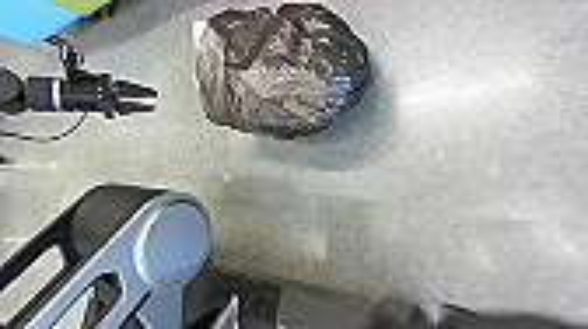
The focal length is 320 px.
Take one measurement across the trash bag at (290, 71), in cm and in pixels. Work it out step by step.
Physical span: about 33.6 cm
Endpoints: (197, 71), (369, 71)
Span in pixels = 369 - 197 = 172 px
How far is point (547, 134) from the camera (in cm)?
50.5
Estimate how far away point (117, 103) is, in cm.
58.9
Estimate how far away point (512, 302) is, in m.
0.50
